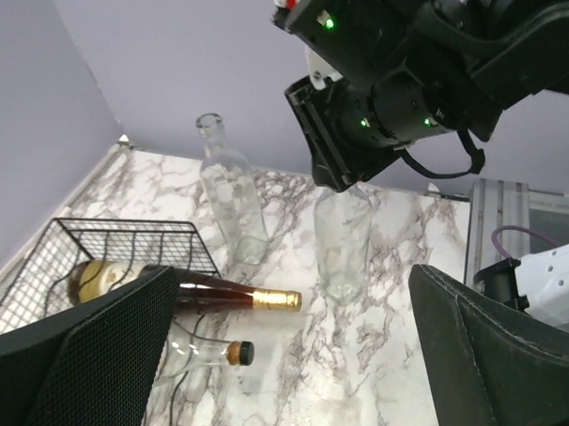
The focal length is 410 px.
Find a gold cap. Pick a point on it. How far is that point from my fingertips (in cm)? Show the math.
Where the fingertips would meet: at (293, 274), depth ≈ 14.9 cm
Gold cap: at (271, 299), depth ≈ 54.4 cm
Ahead = object depth - fingertip depth = 54.4 - 14.9 = 39.5 cm
Right of the fingertips ≈ -4.8 cm
Down from the fingertips ≈ 8.5 cm
Straight-line distance = sqrt(ahead^2 + right^2 + down^2) = sqrt(39.5^2 + (-4.8)^2 + 8.5^2) = 40.7 cm
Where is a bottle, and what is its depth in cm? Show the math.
Pixel: (227, 180)
Edges: (208, 197), (252, 182)
Apparent span = sqrt((252 - 208)^2 + (197 - 182)^2) = 46 px
Actual span ≈ 6.1 cm
Distance from the camera = focal length * actual span / apparent span = 410 * 6.1 / 46 = 54.4 cm
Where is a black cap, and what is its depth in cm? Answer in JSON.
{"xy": [246, 346], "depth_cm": 48.4}
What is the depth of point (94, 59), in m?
0.77
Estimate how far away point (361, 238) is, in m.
0.47
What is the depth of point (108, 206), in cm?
75.7
